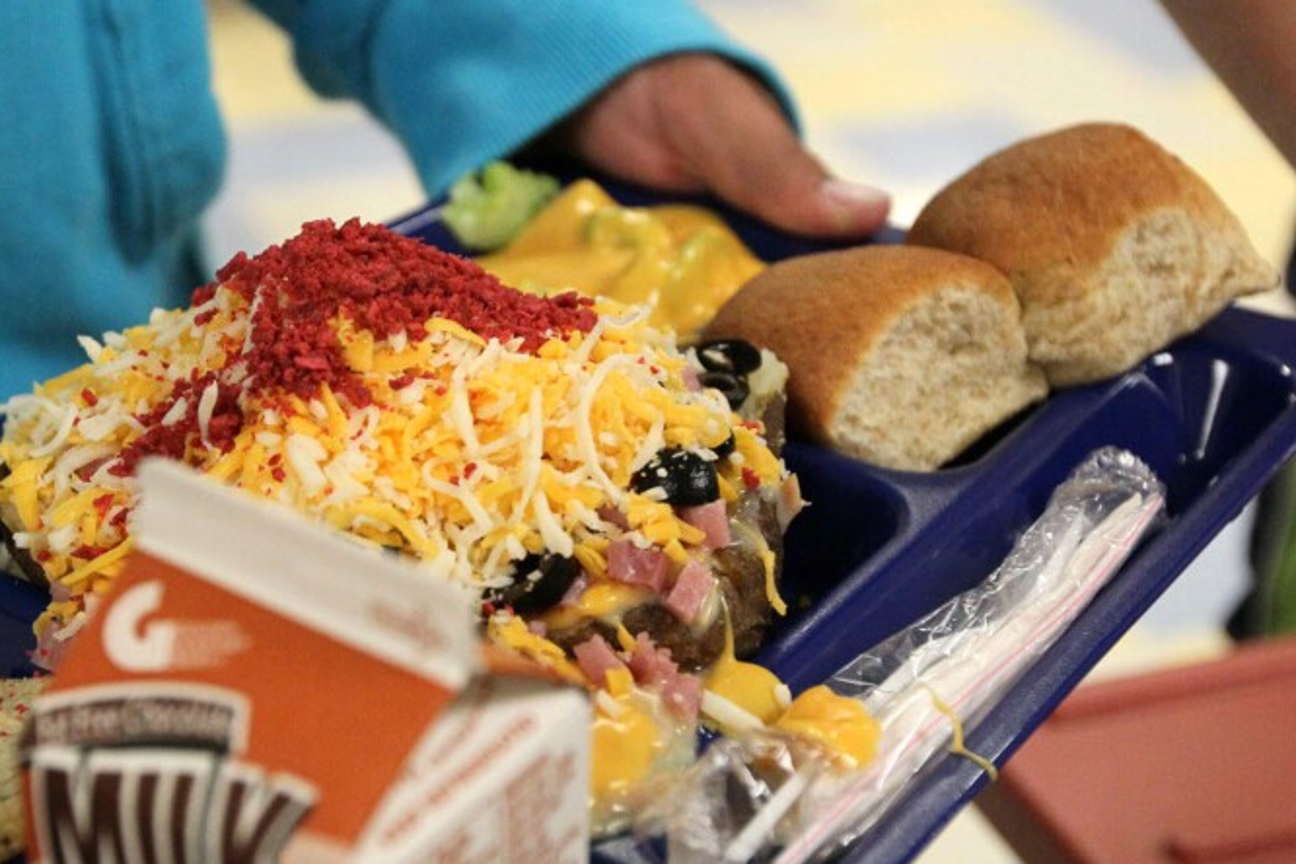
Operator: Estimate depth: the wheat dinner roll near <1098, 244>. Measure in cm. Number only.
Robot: 56.3
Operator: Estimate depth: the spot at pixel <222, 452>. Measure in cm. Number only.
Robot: 47.9
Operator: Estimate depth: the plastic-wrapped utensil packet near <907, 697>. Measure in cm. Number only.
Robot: 46.3
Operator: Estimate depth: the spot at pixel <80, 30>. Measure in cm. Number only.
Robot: 57.0
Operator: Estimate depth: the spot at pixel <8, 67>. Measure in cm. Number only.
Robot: 55.5
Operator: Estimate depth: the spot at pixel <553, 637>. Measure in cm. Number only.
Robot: 47.1
